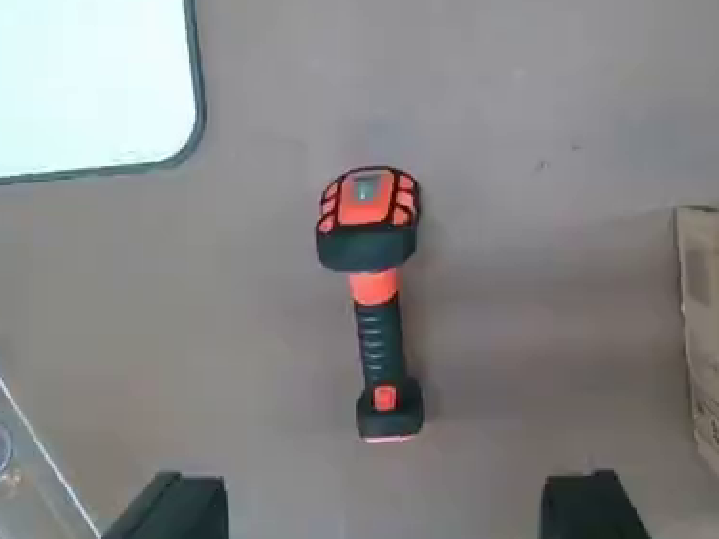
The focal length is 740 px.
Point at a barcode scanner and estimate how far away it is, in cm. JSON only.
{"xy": [373, 203], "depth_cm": 49.6}
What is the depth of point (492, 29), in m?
0.56
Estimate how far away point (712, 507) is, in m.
0.60
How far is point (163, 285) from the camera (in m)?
0.59
